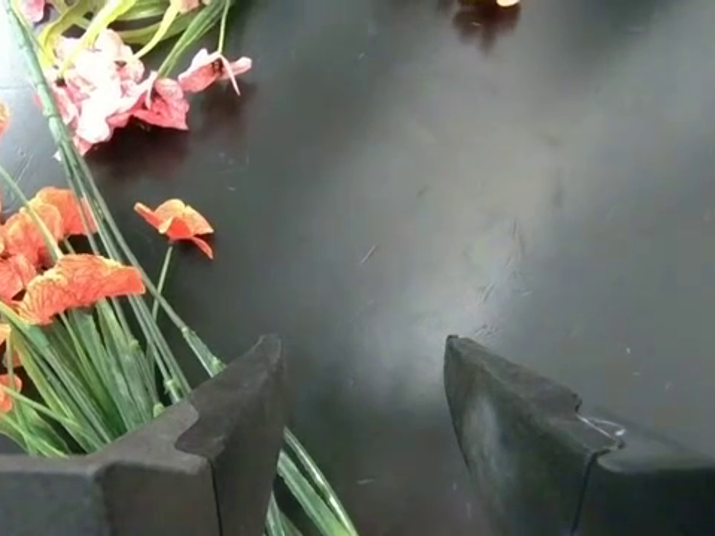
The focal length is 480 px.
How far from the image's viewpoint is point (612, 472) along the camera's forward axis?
0.179ft

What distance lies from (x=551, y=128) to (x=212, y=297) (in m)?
0.179

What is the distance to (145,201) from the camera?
216 millimetres

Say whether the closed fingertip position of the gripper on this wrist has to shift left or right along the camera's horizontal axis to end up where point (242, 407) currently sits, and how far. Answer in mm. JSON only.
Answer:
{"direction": "left", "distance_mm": 19}

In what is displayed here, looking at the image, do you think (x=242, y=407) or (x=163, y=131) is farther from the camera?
(x=163, y=131)

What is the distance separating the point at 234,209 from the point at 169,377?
0.080 m

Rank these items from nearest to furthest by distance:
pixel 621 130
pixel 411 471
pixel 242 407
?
pixel 242 407, pixel 411 471, pixel 621 130

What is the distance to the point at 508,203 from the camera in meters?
0.229

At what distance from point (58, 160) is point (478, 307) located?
0.203m

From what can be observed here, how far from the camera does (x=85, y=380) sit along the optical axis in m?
0.182

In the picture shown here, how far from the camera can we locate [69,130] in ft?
0.690

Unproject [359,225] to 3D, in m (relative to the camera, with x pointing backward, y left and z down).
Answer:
(-0.222, 0.000, -0.019)

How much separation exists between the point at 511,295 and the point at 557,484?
163 millimetres

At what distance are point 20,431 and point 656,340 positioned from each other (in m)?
0.269

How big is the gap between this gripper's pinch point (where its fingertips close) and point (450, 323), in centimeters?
11.3

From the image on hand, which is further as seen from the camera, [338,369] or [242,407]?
[338,369]

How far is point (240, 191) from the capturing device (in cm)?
22.1

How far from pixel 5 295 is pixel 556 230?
0.770ft

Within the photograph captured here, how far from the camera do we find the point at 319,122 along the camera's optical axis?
230 mm

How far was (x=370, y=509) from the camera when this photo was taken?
19.8 cm

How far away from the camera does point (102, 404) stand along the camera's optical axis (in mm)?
180

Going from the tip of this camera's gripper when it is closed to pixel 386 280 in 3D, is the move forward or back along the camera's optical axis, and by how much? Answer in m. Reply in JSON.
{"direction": "forward", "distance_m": 0.108}

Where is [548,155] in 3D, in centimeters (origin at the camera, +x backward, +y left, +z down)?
(-23.5, -9.0, -5.3)

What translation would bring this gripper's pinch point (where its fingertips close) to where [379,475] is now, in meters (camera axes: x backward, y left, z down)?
(-0.091, -0.006, 0.067)

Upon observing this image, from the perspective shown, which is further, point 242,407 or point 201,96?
point 201,96

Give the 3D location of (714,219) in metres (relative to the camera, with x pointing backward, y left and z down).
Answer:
(-0.235, -0.166, -0.023)

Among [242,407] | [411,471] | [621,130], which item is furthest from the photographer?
[621,130]
